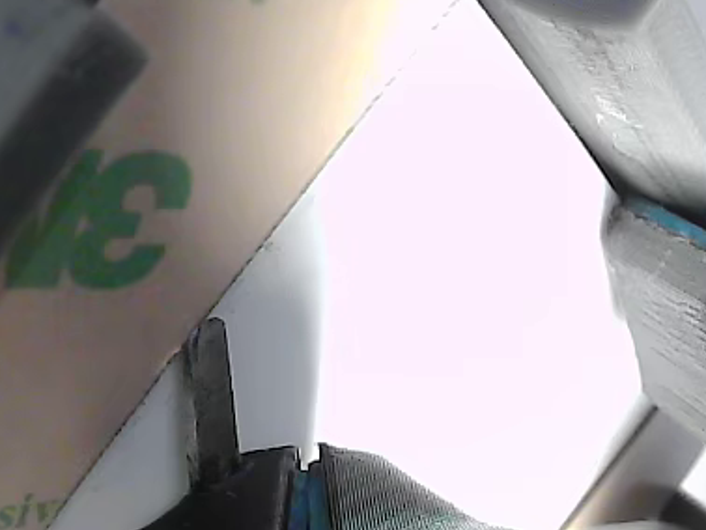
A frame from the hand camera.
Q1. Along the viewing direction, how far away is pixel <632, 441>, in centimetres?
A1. I'd say 19.2 cm.

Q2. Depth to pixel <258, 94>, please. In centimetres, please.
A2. Estimated at 10.0 cm.

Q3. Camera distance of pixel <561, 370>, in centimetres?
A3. Its depth is about 16.3 cm.

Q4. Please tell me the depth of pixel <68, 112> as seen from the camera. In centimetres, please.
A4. Pixel <68, 112> sits about 6.9 cm away.

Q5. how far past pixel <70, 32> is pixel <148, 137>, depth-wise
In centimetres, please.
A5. Roughly 2.8 cm farther from the camera.

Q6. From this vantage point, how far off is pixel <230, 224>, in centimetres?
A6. Roughly 10.6 cm from the viewpoint.

